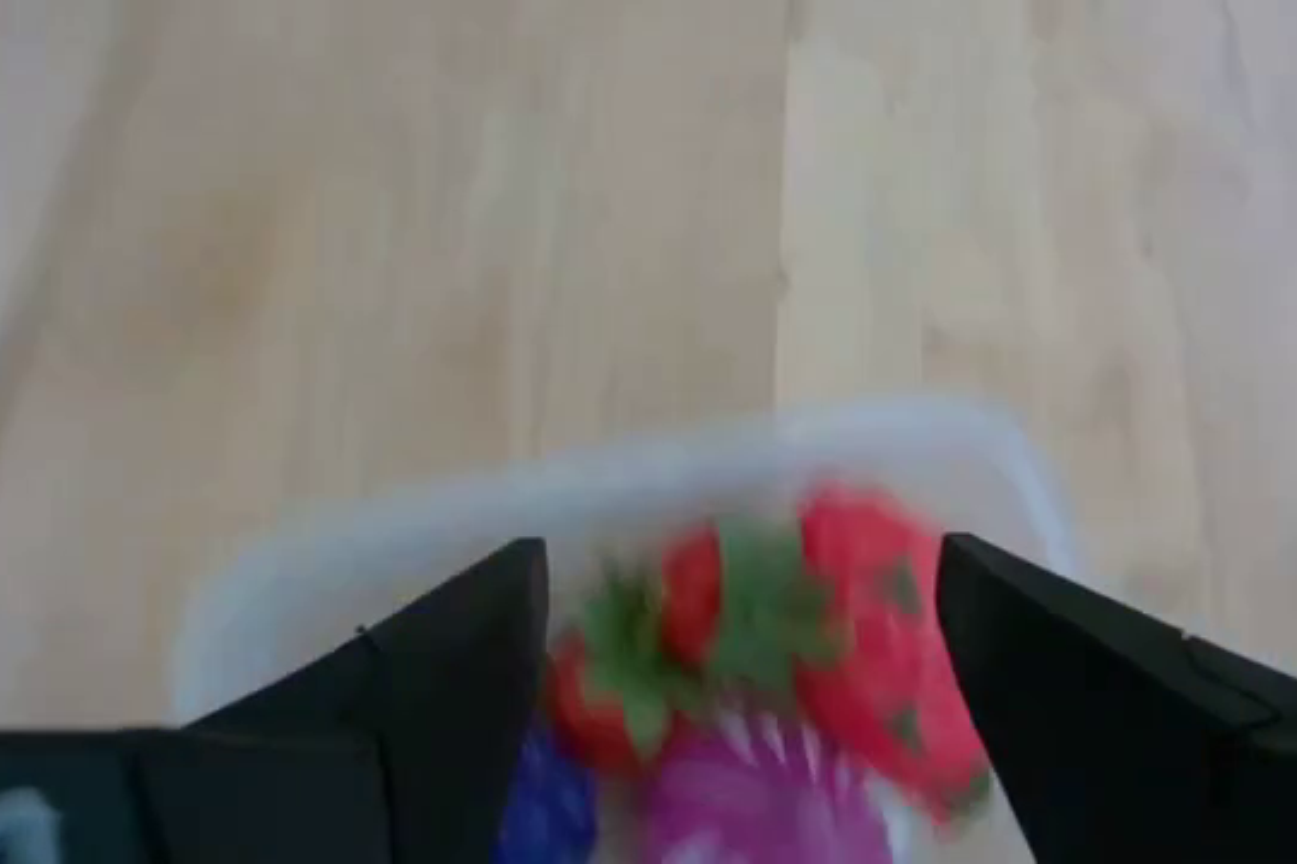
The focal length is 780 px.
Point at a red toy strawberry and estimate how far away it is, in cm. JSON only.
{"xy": [622, 691], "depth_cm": 14.8}
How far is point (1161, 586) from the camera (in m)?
0.220
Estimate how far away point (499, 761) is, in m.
0.085
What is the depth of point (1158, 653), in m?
0.069
